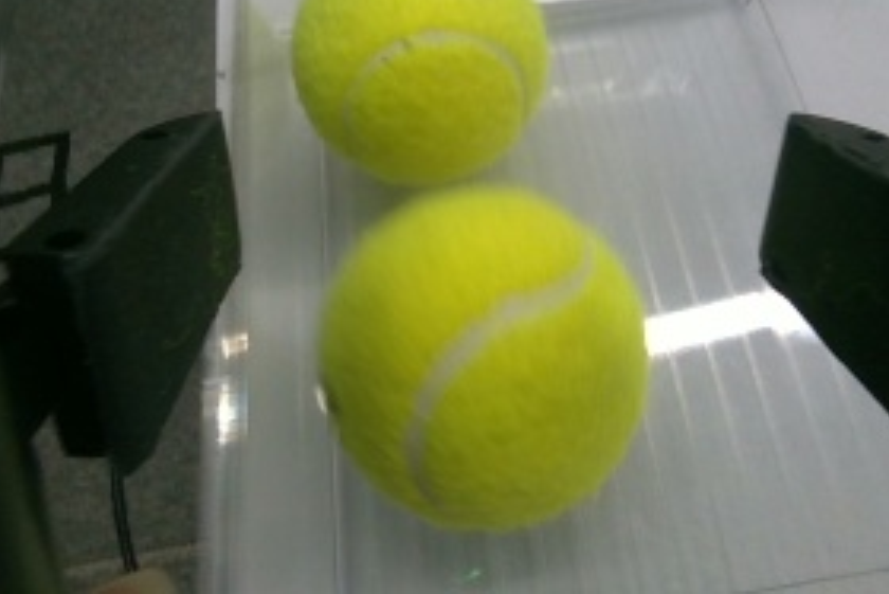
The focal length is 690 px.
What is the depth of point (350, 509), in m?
0.169
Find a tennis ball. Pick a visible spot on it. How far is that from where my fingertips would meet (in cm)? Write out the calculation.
Where the fingertips would meet: at (487, 183), depth ≈ 10.8 cm
Tennis ball: at (484, 360), depth ≈ 12.3 cm
Forward = object depth − fingertip depth = 12.3 − 10.8 = 1.5 cm
Right of the fingertips ≈ 0.0 cm
Down from the fingertips ≈ 3.1 cm
Total distance = √(forward² + right² + down²) = √(1.5² + 0.0² + 3.1²) = 3.4 cm
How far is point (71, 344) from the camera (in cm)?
7.0
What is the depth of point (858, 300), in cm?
8.6
